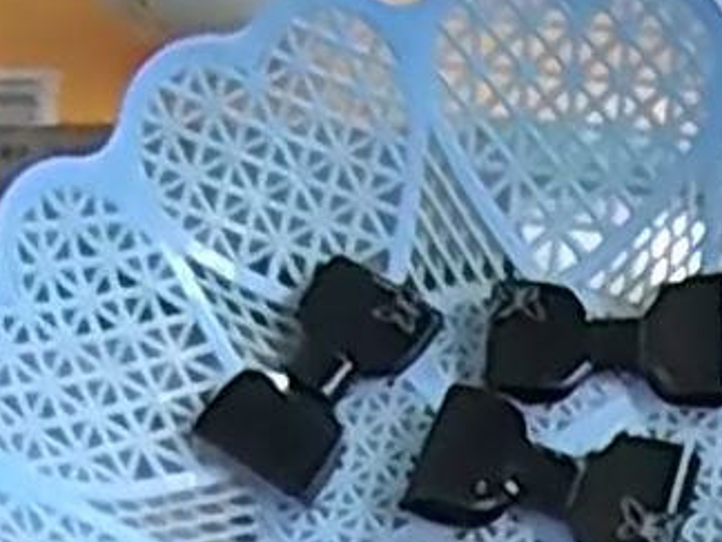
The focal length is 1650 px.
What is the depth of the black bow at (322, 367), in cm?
42.6
